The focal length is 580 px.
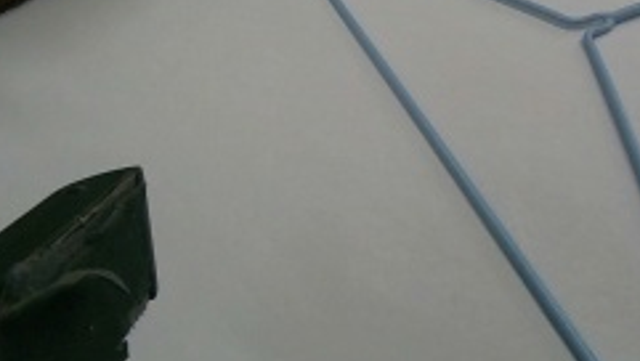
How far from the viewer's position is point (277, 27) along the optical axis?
318mm

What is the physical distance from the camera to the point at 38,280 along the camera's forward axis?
6.8 centimetres

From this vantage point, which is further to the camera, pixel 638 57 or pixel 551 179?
pixel 638 57

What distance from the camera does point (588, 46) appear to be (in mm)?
267

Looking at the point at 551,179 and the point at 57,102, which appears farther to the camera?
the point at 57,102

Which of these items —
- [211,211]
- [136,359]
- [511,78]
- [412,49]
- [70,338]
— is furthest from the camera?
[412,49]

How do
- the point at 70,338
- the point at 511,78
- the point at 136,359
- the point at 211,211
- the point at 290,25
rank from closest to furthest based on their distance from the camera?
1. the point at 70,338
2. the point at 136,359
3. the point at 211,211
4. the point at 511,78
5. the point at 290,25

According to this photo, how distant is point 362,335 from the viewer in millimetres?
195

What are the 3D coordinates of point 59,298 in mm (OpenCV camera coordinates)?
(-30, 14, 70)

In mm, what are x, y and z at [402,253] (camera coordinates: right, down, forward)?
(31, 27, 213)

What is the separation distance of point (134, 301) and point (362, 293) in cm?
12.8

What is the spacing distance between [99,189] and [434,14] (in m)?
0.255

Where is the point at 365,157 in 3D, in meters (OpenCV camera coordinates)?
(0.020, -0.010, 0.246)

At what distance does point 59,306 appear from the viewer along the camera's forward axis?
71 mm

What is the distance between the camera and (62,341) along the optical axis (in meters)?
0.071

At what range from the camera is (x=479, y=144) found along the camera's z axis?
0.241 m

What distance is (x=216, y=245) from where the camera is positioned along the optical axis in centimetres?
23.0

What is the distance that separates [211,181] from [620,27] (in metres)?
0.213

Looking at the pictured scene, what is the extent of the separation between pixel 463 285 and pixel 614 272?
5.3cm

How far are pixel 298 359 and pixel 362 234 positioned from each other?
0.052m

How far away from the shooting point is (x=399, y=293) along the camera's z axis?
203 mm

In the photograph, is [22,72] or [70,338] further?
[22,72]

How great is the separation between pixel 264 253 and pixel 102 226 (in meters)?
0.146
